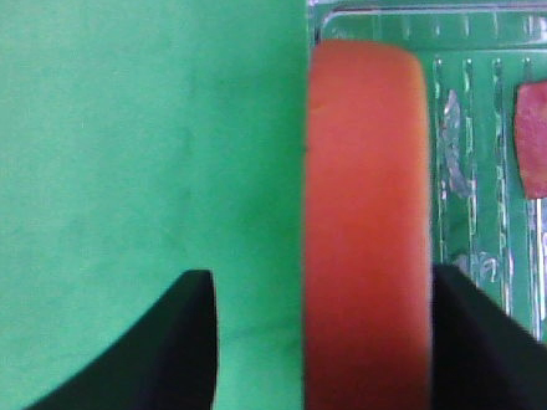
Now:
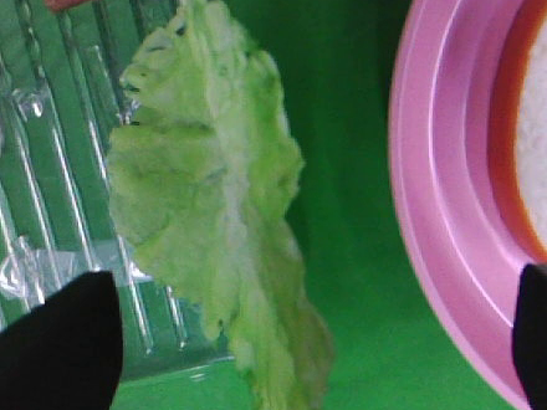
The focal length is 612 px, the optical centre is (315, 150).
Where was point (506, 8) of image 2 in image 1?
out of view
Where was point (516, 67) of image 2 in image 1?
out of view
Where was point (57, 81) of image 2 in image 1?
[516, 253]
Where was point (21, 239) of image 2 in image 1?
hidden
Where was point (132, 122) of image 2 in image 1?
out of view
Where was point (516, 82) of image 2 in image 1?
out of view
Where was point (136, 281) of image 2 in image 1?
out of view
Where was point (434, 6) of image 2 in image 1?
out of view
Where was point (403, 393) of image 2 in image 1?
out of view
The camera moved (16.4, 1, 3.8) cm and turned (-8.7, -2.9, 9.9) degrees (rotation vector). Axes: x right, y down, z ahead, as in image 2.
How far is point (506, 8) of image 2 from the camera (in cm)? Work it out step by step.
In image 1: out of view, so can't triangulate
Depth by eye ≈ 18.0 cm
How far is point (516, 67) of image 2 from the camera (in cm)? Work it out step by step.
In image 1: out of view, so can't triangulate
Depth by eye ≈ 17.3 cm
